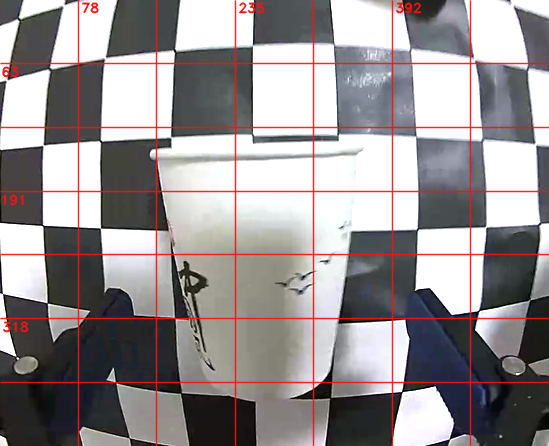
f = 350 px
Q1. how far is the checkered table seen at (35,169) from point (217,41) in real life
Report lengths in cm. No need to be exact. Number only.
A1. 12

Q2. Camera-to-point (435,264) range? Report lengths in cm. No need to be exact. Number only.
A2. 16

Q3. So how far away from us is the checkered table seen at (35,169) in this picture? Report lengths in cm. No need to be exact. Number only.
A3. 16

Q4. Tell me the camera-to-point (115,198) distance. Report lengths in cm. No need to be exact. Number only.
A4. 16

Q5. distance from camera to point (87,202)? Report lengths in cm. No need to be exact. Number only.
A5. 16

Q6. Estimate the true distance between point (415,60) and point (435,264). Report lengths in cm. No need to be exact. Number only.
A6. 10

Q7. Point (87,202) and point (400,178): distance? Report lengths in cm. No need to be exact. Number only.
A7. 15

